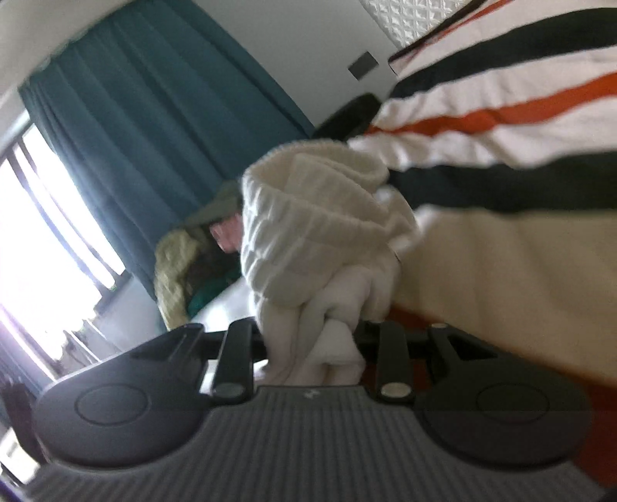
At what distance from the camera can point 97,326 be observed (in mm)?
1275

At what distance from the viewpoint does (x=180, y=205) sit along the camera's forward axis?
1452mm

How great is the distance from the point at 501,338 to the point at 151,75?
77.14 inches

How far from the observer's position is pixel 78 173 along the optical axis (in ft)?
3.94

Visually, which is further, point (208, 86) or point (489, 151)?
point (208, 86)

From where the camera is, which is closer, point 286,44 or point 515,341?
point 515,341

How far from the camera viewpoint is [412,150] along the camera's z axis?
1.331ft

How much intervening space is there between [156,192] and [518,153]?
1.60 metres

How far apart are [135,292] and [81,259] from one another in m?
0.50

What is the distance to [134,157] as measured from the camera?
134.7cm

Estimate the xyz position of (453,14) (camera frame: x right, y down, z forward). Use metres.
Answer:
(0.382, -0.626, 0.529)

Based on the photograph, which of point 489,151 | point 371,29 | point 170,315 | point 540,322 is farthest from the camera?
point 170,315

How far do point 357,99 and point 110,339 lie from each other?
189.4 centimetres

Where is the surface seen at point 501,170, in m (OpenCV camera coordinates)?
(0.187, -0.072, 0.238)

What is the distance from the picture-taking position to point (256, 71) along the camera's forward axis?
1559 millimetres

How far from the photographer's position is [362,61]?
3.525 ft

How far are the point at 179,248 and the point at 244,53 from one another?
128.3 cm

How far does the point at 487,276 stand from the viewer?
177mm

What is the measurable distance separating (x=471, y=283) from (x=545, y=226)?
0.07 meters

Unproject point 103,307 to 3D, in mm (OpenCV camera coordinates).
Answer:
(-1287, 393, 1380)

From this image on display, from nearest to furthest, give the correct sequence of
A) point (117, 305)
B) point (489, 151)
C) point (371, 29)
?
point (489, 151) < point (371, 29) < point (117, 305)

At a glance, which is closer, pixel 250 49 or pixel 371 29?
pixel 371 29

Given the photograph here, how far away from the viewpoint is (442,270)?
0.688ft
